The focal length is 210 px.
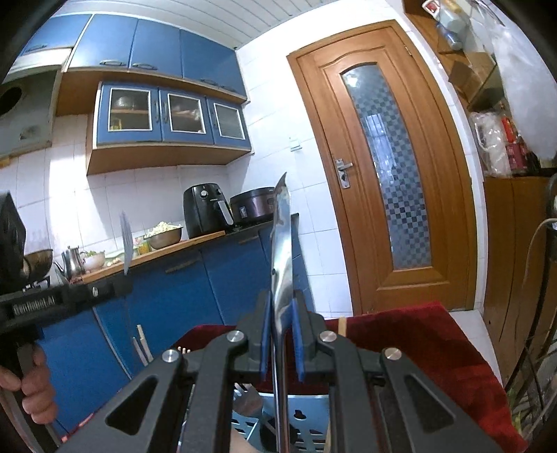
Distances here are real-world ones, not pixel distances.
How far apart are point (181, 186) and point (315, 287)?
1164mm

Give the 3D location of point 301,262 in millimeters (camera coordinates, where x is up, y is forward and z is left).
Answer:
(-141, 1442, -150)

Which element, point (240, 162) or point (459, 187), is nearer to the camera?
point (459, 187)

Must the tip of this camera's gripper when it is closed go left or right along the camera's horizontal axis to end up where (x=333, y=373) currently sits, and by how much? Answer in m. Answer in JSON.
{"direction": "right", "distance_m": 0.019}

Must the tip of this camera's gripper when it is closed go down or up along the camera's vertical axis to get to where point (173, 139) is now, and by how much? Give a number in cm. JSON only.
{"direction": "up", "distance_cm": 56.9}

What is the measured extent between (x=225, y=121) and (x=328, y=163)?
74.9cm

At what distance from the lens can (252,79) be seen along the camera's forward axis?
4.287 feet

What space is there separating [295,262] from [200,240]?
73.9 centimetres

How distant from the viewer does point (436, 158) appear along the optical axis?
867 millimetres

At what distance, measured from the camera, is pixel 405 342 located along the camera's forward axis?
0.254 meters

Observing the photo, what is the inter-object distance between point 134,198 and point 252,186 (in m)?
0.855

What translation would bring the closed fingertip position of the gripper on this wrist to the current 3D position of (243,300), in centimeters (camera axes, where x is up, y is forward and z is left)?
(-23.5, 83.0, 16.8)

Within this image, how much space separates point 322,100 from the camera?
3.661 ft

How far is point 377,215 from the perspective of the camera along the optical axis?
114.7cm

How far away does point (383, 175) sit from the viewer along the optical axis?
1.073 meters

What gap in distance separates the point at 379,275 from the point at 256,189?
36.63 inches

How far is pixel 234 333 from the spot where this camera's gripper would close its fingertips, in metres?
0.052

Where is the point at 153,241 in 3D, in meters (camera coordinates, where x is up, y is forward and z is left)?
(0.002, 0.872, 0.587)

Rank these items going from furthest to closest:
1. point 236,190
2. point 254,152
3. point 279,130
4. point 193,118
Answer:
point 236,190 → point 254,152 → point 279,130 → point 193,118

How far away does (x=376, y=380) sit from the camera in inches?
2.48

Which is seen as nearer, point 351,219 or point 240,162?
point 351,219

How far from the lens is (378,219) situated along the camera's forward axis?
1.150 m

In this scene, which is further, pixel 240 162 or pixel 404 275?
pixel 240 162

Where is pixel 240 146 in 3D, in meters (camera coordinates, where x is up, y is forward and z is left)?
(0.667, 1.370, 0.268)

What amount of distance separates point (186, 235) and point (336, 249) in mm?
948

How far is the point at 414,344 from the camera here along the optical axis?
24.0 cm

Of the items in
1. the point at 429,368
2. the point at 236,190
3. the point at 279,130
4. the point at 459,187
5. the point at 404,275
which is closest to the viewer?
the point at 429,368
